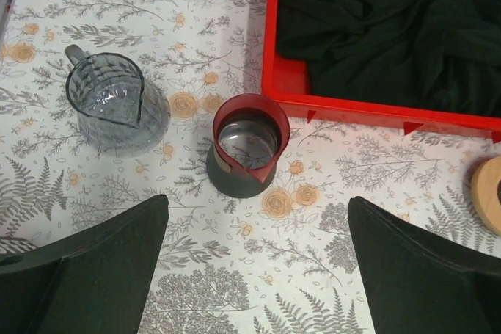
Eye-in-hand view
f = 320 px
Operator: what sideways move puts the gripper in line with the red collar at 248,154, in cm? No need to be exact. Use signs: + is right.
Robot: -2
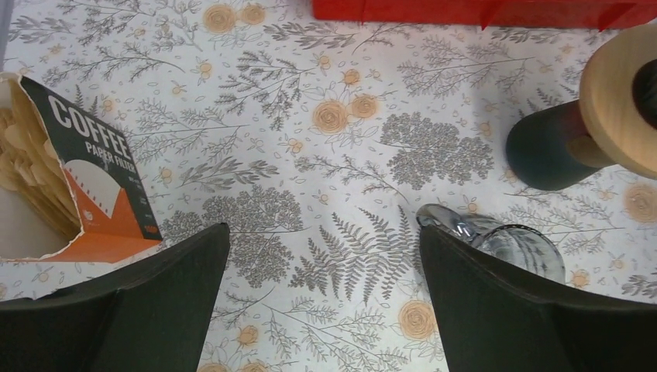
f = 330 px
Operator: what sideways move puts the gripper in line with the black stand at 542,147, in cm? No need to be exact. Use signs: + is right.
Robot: 21
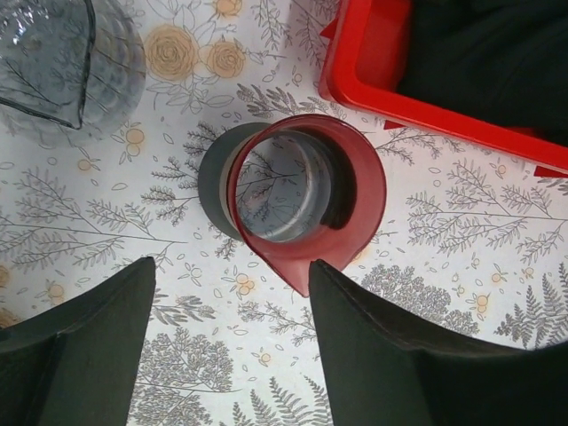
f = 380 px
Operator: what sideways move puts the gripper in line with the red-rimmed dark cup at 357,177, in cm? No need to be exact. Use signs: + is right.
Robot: 6
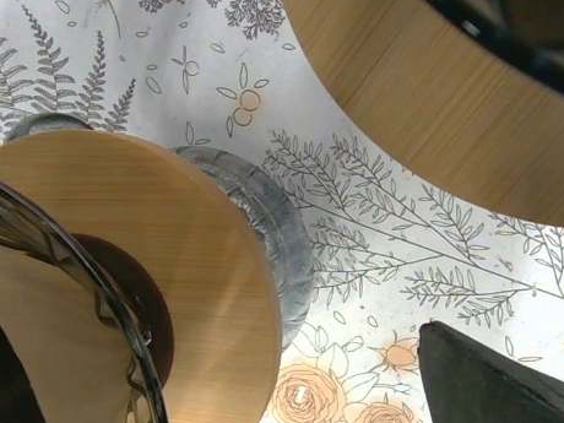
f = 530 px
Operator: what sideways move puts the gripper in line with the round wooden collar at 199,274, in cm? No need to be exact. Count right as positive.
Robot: -2
